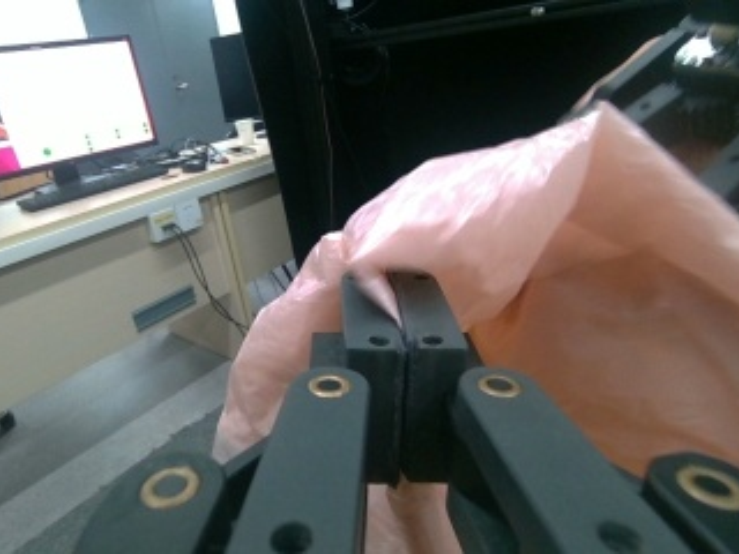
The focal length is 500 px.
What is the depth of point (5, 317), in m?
1.20
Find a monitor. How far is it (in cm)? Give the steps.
Location: (38, 107)
Edge pixels: (27, 45), (37, 172)
Size in pixels = √((37 − 27)² + (172 − 45)²) = 127 px
Physical size ≈ 35.7 cm
Distance = focal length × physical size ÷ size in pixels = 500 × 35.7 ÷ 127 = 140.6 cm
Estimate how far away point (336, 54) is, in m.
1.39
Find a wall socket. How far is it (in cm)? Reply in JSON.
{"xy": [183, 215], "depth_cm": 148.7}
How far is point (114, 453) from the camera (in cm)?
150.6
